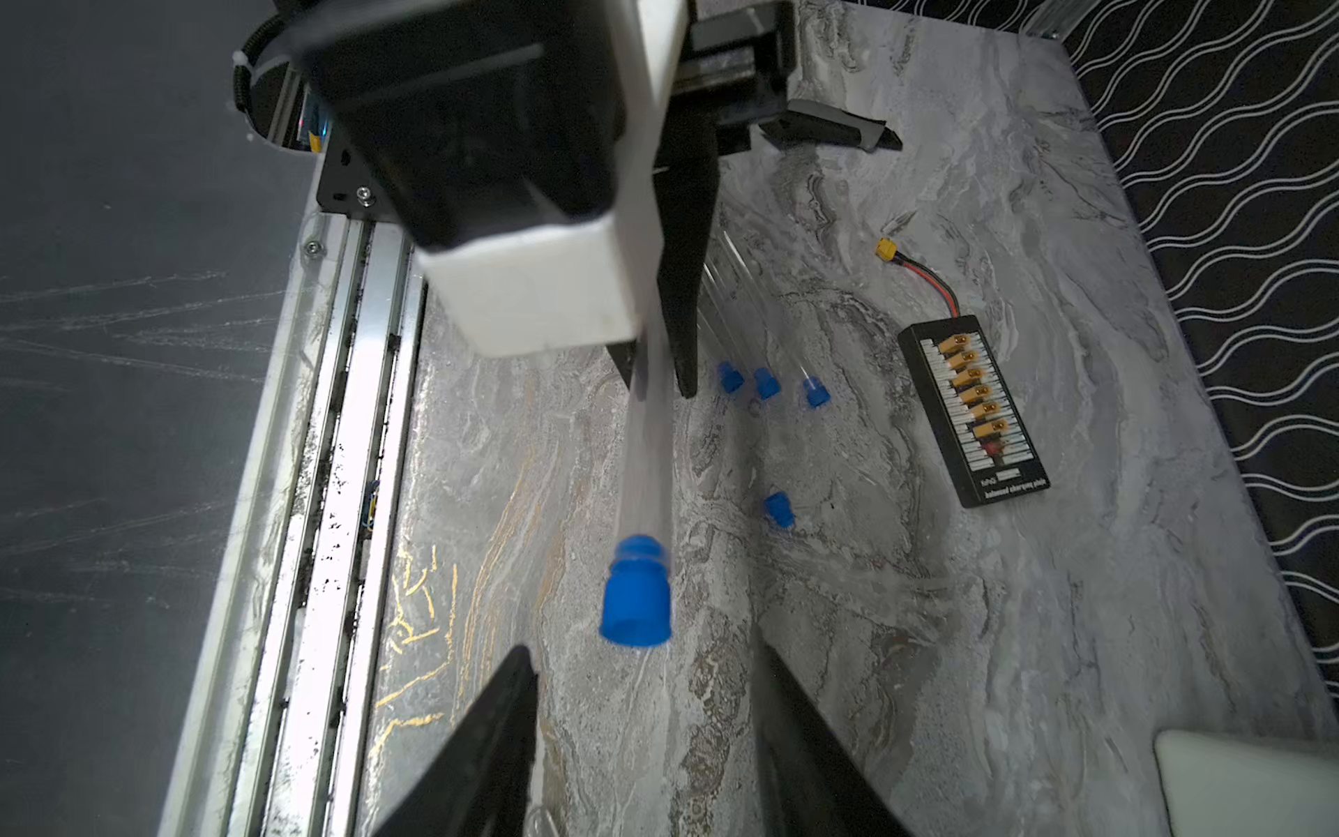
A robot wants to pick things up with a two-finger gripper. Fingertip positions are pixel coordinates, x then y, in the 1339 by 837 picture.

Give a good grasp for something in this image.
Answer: [[755, 522], [794, 500]]

